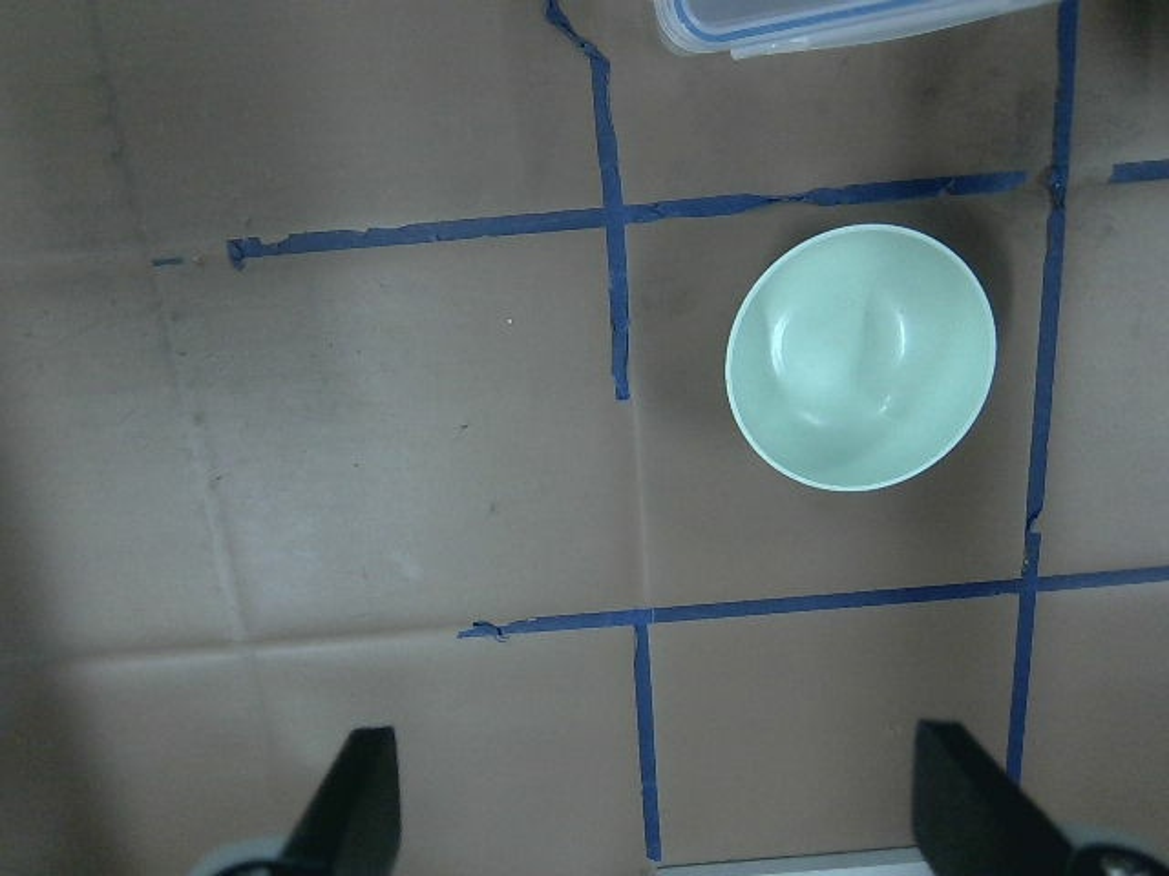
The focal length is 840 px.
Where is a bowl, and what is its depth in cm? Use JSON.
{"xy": [863, 338], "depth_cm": 46.2}
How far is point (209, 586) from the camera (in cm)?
50.6
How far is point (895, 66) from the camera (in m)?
0.43
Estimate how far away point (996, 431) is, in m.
0.48
